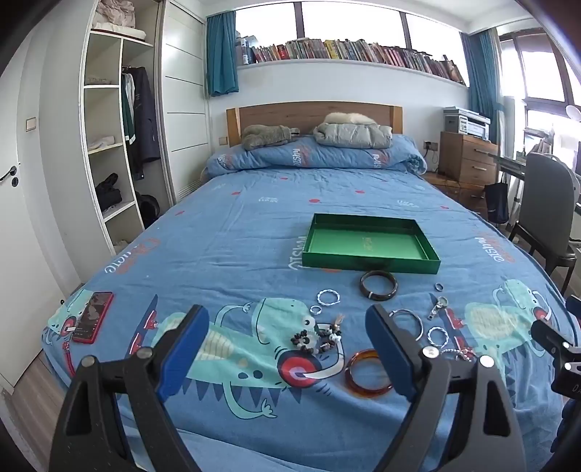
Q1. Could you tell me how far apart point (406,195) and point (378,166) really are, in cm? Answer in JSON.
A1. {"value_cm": 55.5}

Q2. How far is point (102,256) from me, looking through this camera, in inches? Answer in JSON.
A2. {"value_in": 32.6}

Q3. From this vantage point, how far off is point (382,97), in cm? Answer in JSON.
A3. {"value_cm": 154.4}

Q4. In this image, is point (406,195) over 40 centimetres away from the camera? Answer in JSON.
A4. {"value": true}

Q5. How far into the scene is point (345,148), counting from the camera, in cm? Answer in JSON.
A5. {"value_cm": 137.2}

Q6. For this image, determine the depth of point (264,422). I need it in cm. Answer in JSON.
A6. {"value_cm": 21.0}

